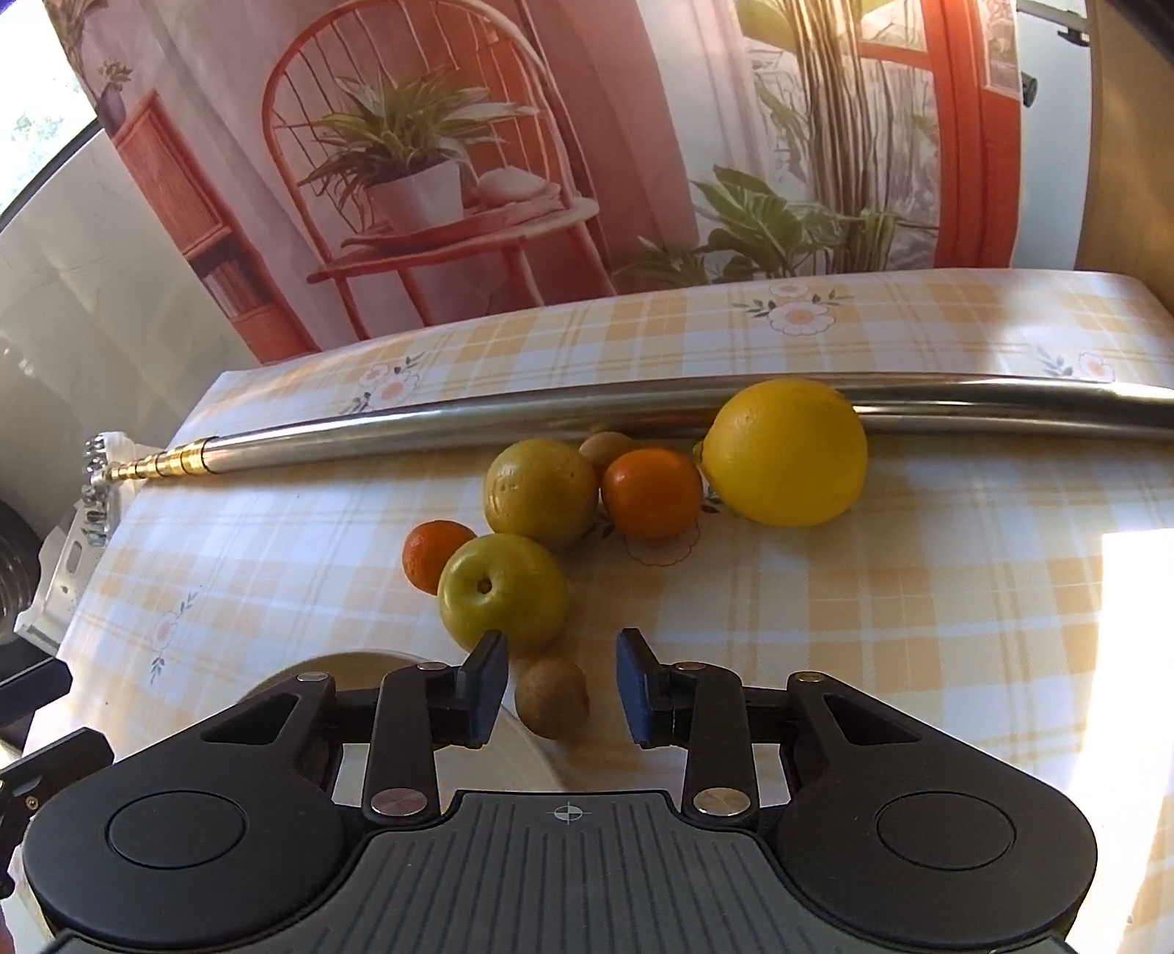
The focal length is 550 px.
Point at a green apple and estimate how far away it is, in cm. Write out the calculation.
Pixel: (503, 581)
Endpoints: (438, 585), (568, 601)
Apparent size = √((568 − 438)² + (601 − 585)²) = 131 px
True size ≈ 4.7 cm
Distance from the camera = focal length × true size ÷ apparent size = 550 × 4.7 ÷ 131 = 19.7 cm
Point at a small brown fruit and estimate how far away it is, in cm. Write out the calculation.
Pixel: (552, 700)
Endpoints: (515, 698), (588, 698)
Apparent size = 588 − 515 = 73 px
True size ≈ 2.4 cm
Distance from the camera = focal length × true size ÷ apparent size = 550 × 2.4 ÷ 73 = 18.1 cm
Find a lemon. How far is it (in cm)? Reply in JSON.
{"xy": [784, 448], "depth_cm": 17.3}
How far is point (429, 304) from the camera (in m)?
0.75
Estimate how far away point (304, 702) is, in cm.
7.7
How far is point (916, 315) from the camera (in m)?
0.26
